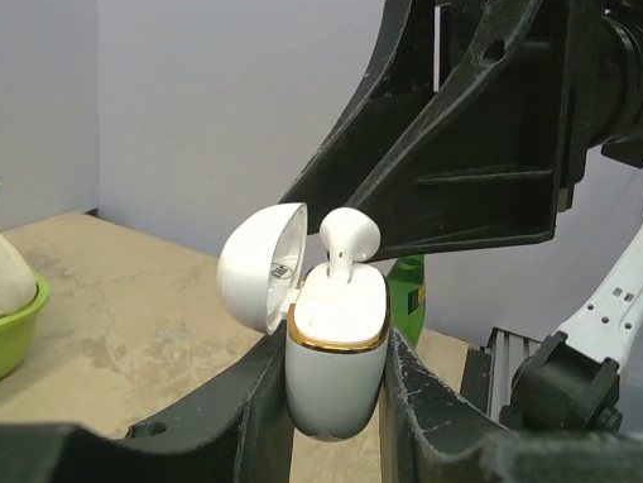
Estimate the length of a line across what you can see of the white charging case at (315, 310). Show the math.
True span ≈ 5.6 cm
Edge pixels: (258, 213), (373, 408)
Span in pixels = √((373 − 258)² + (408 − 213)²) = 226 px
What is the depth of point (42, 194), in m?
0.78
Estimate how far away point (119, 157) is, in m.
0.86
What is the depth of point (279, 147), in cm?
75.9
